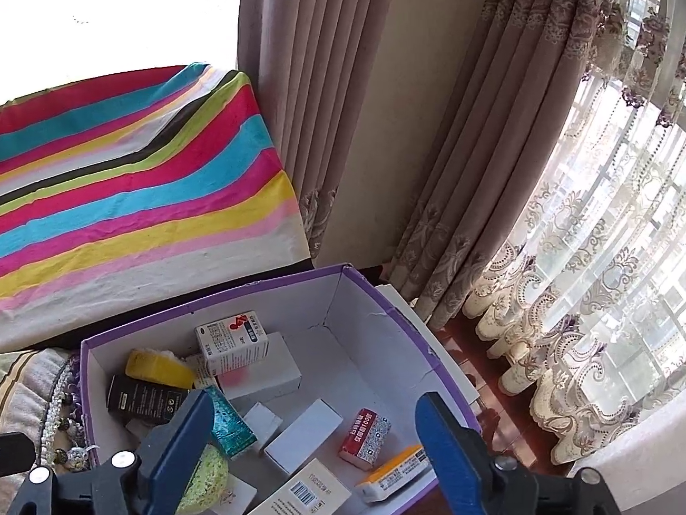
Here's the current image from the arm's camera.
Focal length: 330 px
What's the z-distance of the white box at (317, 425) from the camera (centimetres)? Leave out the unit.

31.1

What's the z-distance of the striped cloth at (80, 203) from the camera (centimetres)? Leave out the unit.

37.1

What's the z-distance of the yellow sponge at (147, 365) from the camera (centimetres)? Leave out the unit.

27.4

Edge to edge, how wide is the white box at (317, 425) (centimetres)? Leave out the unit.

3.7

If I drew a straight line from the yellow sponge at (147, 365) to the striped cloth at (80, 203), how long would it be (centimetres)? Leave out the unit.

29.6

